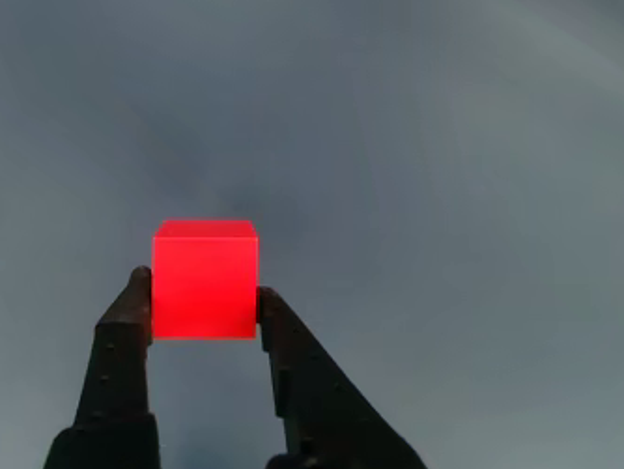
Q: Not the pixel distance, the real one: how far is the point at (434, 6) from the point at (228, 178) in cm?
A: 14.2
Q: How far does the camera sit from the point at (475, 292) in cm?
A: 27.1
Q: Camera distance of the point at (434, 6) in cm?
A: 24.8
